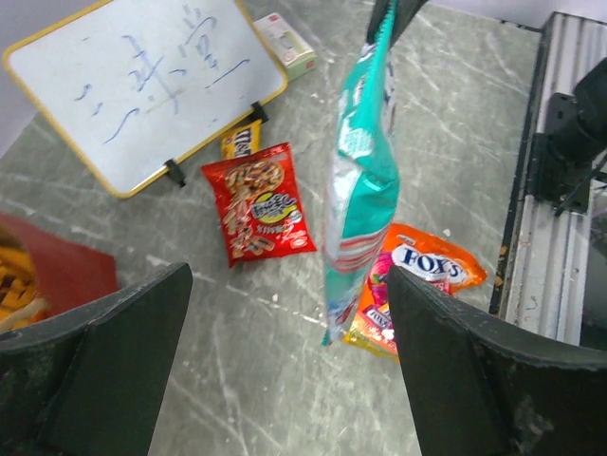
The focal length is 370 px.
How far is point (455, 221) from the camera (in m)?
0.50
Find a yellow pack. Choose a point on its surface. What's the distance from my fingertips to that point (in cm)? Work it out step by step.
Where the fingertips would meet: pixel (305, 277), depth: about 14.9 cm
Yellow pack: pixel (241, 142), depth: about 51.0 cm
Ahead = object depth - fingertip depth = 51.0 - 14.9 = 36.1 cm
Right of the fingertips: about -8.5 cm
Down from the fingertips: about -14.0 cm
Total distance = sqrt(ahead^2 + right^2 + down^2) = sqrt(36.1^2 + (-8.5)^2 + (-14.0)^2) = 39.6 cm
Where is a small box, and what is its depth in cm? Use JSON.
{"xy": [296, 54], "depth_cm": 56.1}
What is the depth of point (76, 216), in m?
0.50
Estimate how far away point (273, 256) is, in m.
0.47
